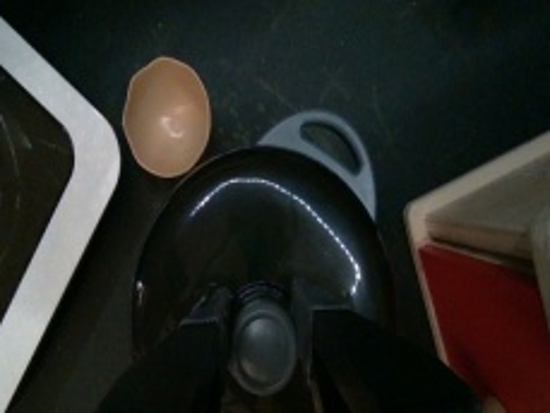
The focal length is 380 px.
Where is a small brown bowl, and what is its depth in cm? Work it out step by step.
Pixel: (169, 111)
Endpoints: (123, 116), (210, 116)
Size in the image = 210 - 123 = 87 px
Physical size ≈ 4.4 cm
Depth = focal length * physical size / size in the image = 380 * 4.4 / 87 = 19.2 cm
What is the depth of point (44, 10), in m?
0.211
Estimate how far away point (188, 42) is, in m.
0.211
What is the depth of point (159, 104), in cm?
19.7
